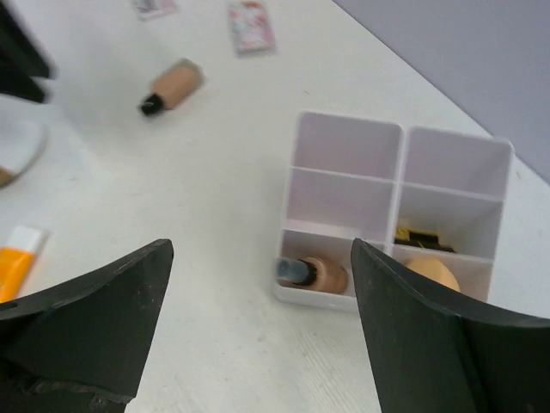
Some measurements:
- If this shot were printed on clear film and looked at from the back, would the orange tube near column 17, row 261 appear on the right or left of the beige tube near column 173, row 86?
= right
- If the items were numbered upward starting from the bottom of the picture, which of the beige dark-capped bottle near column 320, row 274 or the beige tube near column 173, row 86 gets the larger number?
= the beige tube
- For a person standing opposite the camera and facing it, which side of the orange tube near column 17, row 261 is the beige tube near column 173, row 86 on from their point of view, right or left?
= left
